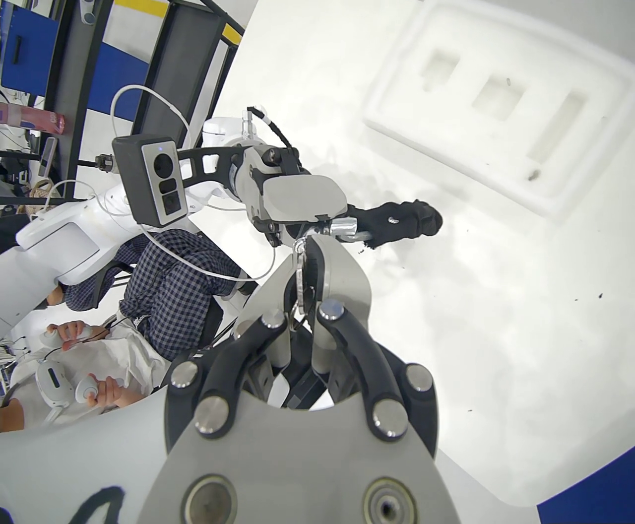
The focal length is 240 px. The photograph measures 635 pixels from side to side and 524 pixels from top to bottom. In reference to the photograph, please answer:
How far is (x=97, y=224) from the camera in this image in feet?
1.086

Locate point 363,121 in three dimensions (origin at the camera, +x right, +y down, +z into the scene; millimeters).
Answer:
(89, -216, 381)

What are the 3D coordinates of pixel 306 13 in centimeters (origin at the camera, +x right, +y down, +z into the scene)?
(-0.4, -46.7, 42.9)

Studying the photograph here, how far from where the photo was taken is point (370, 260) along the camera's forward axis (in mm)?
435

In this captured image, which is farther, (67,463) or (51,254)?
(51,254)

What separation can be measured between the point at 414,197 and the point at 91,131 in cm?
279.9

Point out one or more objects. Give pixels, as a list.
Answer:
- small silver key (299, 276)

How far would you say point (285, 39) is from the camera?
456mm

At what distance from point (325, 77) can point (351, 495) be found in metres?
0.540

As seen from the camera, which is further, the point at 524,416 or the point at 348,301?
the point at 524,416

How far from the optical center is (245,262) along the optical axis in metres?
0.573

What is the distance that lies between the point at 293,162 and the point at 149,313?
0.963 meters

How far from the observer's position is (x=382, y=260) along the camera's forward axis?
0.425 meters

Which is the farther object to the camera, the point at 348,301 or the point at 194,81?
the point at 194,81

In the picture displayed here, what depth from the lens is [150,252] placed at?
868 mm

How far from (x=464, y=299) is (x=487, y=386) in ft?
0.498

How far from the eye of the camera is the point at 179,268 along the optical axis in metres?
0.825

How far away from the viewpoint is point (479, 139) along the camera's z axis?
309 millimetres
